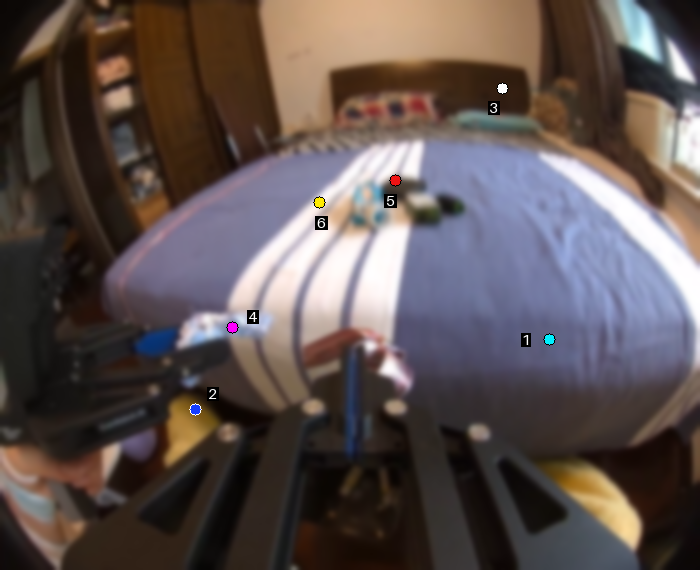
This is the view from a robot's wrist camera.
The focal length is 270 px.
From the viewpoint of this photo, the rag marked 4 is 7.0 inches away.
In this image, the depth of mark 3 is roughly 49.5 inches.
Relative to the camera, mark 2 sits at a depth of 22.6 inches.
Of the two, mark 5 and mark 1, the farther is mark 5.
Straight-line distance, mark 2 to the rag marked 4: 23.1 inches.
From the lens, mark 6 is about 19.6 inches away.
